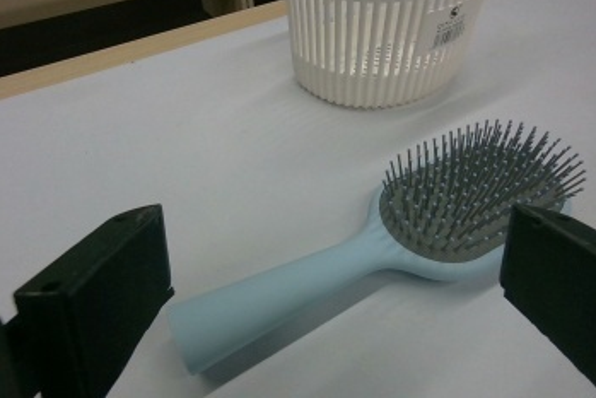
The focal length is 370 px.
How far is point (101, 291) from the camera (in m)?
0.067
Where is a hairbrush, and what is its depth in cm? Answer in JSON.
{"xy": [388, 251], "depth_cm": 18.9}
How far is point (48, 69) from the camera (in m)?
0.394
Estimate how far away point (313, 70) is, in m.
0.278
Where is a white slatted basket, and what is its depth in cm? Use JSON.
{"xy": [379, 46], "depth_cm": 24.1}
